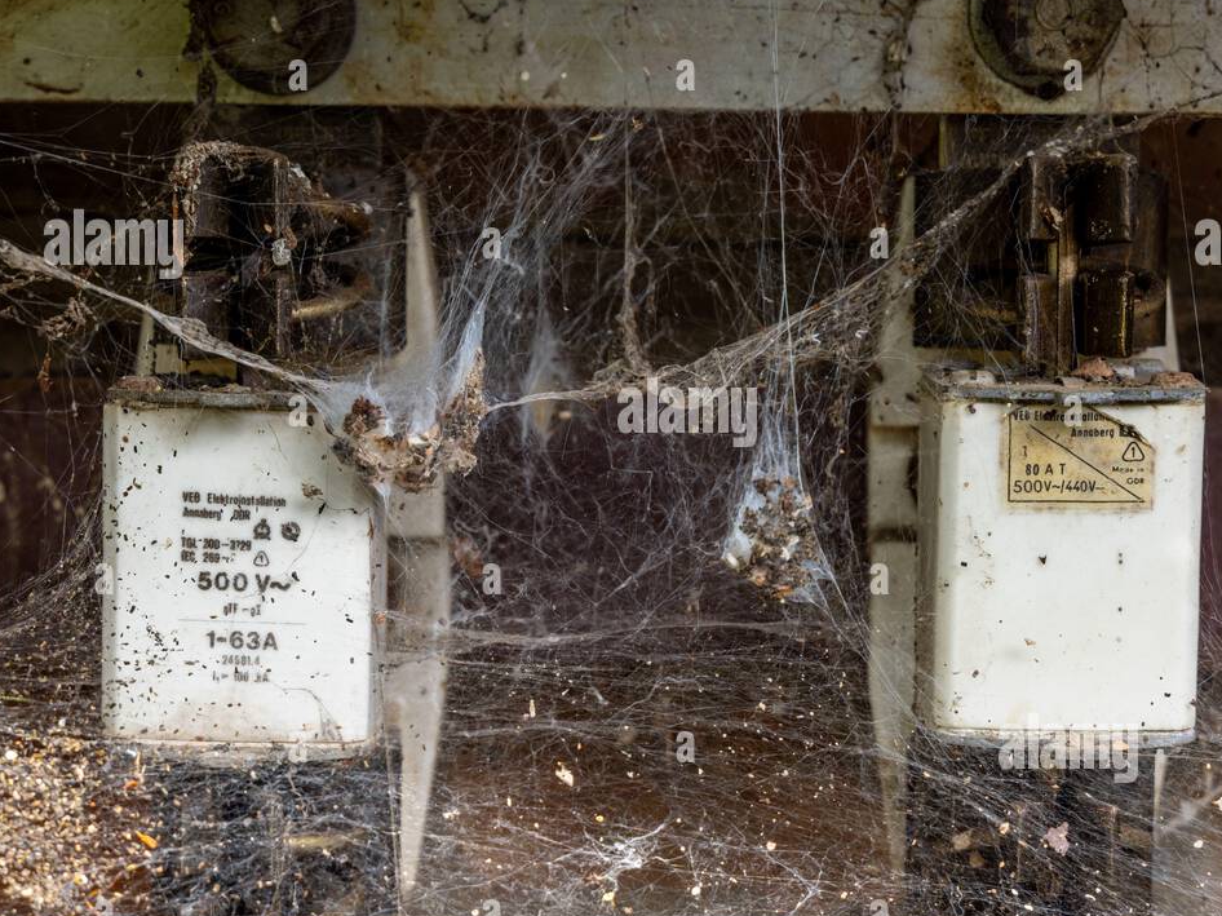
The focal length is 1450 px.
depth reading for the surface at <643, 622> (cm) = 30.7
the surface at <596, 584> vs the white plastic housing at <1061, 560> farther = surface at <596, 584>
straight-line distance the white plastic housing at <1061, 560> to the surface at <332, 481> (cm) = 13.5
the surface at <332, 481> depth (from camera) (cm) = 26.6
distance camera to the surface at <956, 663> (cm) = 27.1
